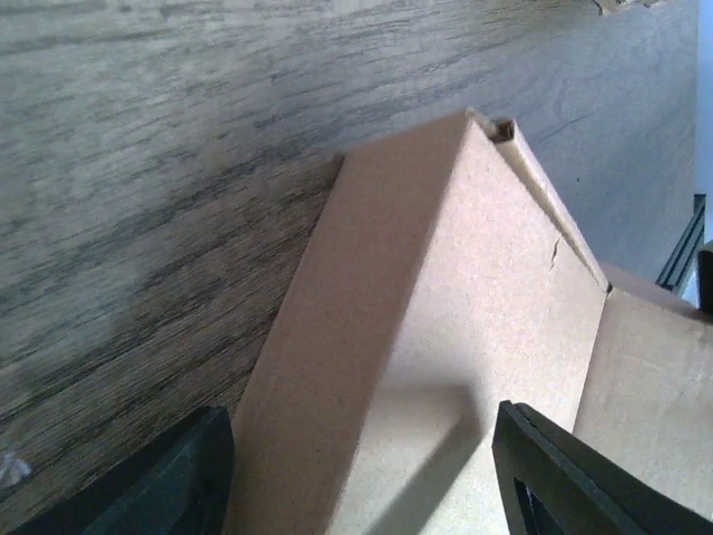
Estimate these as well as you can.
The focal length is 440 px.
**Question:** How far from the camera would you say the spot at pixel (521, 307) is, in mm?
**Answer:** The spot at pixel (521, 307) sits about 114 millimeters away.

**Question:** In terms of distance to the camera, which is greater: the spot at pixel (96, 99) or the spot at pixel (516, 392)?
**Answer:** The spot at pixel (516, 392) is deeper.

**Question:** Next, the distance between the spot at pixel (129, 411) and the spot at pixel (96, 99). (Unit: mm)
**Answer:** About 64 millimeters apart.

**Question:** Order the spot at pixel (608, 176) and the spot at pixel (274, 347) by distance to the camera: which is closest?
**Answer:** That's the spot at pixel (274, 347).

**Question:** how far between the spot at pixel (608, 176) and the spot at pixel (274, 347)
(Unit: mm)
**Answer:** ~283 millimeters

